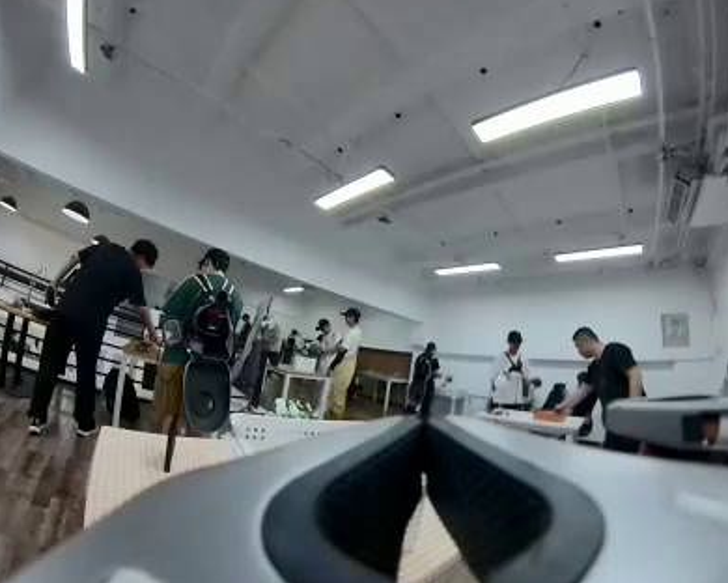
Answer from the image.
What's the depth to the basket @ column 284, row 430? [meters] The depth is 0.606 m.
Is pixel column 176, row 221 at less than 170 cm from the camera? No.
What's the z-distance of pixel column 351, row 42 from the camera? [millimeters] Roughly 1980 mm.
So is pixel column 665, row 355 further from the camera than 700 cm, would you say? No.
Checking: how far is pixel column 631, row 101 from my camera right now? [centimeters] I'd estimate 148.0 cm.
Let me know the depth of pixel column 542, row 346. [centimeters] It's roughly 420.9 cm from the lens.
